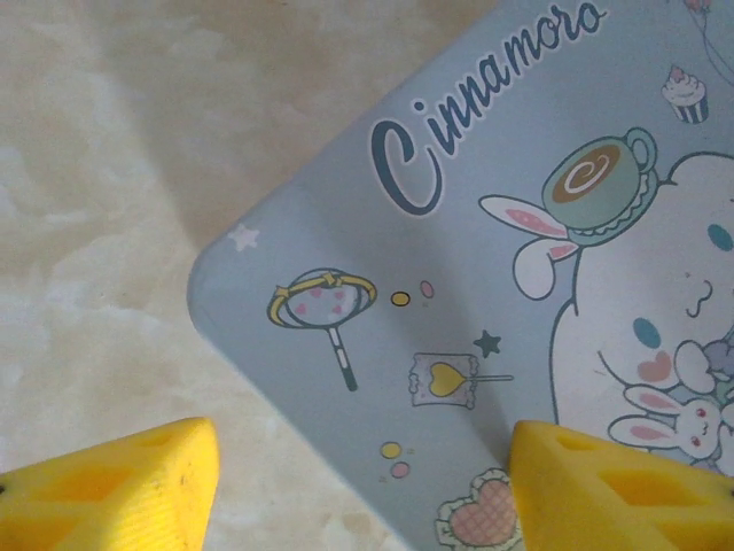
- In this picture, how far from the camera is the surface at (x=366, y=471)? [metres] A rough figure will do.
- 0.09 metres
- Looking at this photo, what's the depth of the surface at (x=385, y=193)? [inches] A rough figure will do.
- 4 inches
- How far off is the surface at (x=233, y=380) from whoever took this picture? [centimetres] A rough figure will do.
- 16 centimetres
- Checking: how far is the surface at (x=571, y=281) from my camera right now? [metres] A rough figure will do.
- 0.10 metres
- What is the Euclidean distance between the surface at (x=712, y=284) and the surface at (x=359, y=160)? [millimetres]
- 90 millimetres
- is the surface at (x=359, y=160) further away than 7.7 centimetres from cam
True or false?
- True
